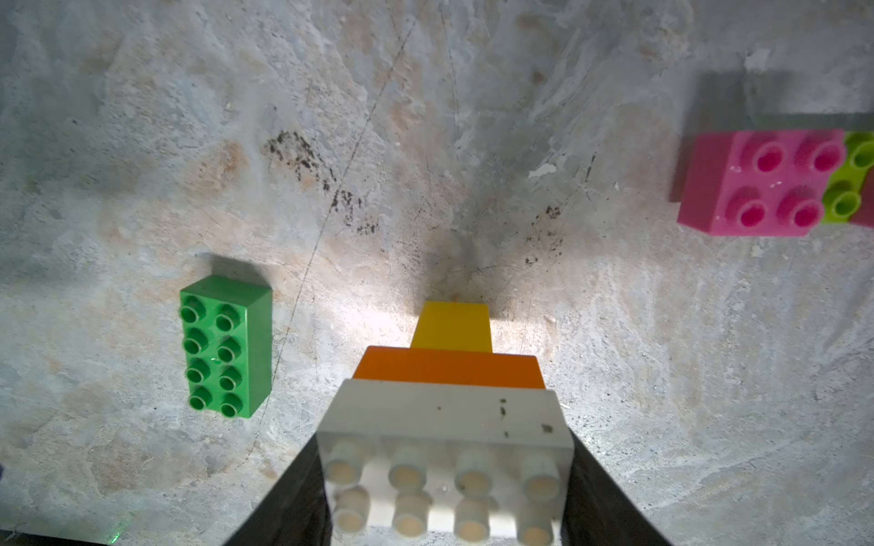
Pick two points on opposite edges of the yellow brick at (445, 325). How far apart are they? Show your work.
Real span ≈ 3.1 cm
Endpoints: (417, 324), (490, 328)
Span in the image = √((490 − 417)² + (328 − 324)²) = 73 px
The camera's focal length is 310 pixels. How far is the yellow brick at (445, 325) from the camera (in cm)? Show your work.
Distance from the camera = focal length × real span ÷ span in the image = 310 × 3.1 ÷ 73 = 13.2 cm
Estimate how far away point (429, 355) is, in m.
0.109
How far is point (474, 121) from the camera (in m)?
0.126
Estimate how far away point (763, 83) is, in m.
0.117
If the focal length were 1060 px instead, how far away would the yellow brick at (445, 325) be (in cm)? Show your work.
Distance from the camera = focal length × real span ÷ span in the image = 1060 × 3.1 ÷ 73 = 45.0 cm
